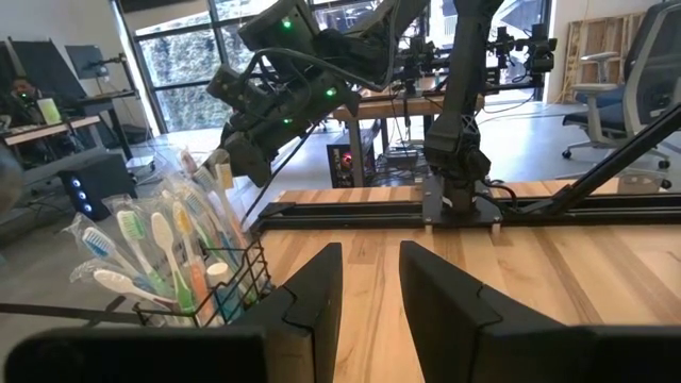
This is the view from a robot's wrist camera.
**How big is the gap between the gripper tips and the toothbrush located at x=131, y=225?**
around 29.4 centimetres

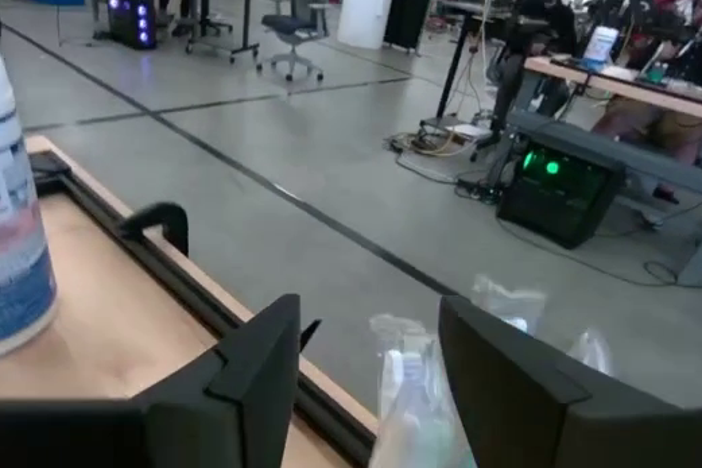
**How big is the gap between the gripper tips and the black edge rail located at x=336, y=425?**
around 23.5 centimetres

